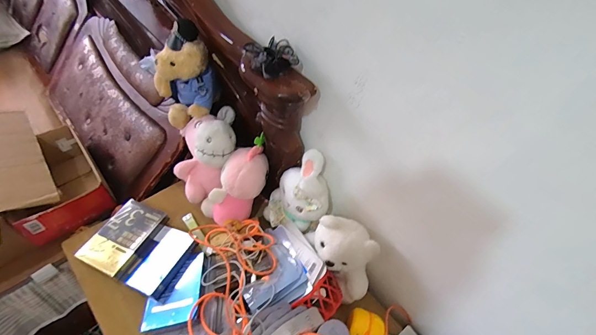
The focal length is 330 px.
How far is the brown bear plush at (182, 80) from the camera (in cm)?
78.6
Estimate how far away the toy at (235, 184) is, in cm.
79.2
